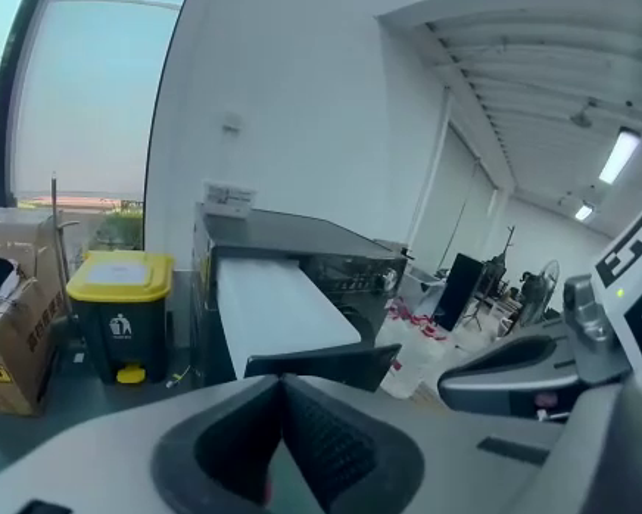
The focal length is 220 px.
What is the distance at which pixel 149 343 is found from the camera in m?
0.673

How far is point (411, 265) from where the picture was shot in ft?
7.542

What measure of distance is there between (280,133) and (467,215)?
3.675 meters

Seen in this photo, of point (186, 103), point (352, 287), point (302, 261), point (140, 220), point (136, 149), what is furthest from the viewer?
point (140, 220)

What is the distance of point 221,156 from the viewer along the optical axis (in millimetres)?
986

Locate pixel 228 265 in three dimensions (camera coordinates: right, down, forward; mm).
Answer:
(-164, 15, 373)

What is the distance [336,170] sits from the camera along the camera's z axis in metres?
1.451

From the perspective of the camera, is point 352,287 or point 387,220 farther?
point 387,220

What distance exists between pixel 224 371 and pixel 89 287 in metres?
0.564

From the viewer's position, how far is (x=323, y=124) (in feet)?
4.152

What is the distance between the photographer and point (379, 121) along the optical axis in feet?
4.999

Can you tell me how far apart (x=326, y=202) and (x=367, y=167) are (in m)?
0.446

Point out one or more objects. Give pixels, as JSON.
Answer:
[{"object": "tall windows", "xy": [80, 100]}, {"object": "ceiling strip lamp", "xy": [619, 156]}]

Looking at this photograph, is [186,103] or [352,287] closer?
[352,287]

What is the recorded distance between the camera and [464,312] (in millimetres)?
2849

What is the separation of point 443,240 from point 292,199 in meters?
2.842

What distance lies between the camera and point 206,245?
0.393m

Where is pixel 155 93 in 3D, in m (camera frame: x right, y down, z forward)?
(-0.851, -0.928, 0.843)
